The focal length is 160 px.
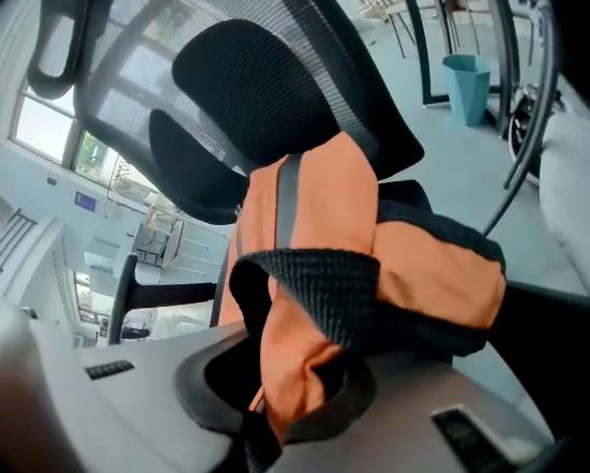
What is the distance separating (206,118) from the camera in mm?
167

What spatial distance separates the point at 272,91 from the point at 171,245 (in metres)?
1.42

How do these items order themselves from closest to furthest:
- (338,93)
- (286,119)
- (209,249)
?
(338,93) < (286,119) < (209,249)

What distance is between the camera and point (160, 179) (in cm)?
27.7

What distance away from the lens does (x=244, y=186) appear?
11.28 inches

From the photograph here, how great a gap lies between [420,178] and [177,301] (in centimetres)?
109.0

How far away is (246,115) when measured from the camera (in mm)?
162

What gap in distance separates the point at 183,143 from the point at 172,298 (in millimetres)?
360

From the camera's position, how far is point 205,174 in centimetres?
25.8

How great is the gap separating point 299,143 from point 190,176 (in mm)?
221

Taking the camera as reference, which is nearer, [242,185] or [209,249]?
[242,185]

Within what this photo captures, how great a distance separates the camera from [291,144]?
0.633 feet

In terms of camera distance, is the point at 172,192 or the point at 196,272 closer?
the point at 172,192

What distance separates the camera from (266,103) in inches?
5.83

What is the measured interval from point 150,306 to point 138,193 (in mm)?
3104

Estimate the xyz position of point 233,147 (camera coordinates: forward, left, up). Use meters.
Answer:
(0.207, 0.086, 0.130)

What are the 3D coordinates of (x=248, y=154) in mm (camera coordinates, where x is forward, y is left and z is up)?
(217, 66, 121)

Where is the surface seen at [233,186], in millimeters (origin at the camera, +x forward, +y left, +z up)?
(286, 115, 97)

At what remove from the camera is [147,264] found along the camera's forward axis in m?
2.66

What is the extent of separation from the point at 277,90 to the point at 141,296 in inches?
18.00

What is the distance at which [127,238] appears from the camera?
90.57 inches

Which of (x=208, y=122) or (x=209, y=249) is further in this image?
(x=209, y=249)

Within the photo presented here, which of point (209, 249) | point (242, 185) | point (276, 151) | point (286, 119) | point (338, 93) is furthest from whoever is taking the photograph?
point (209, 249)
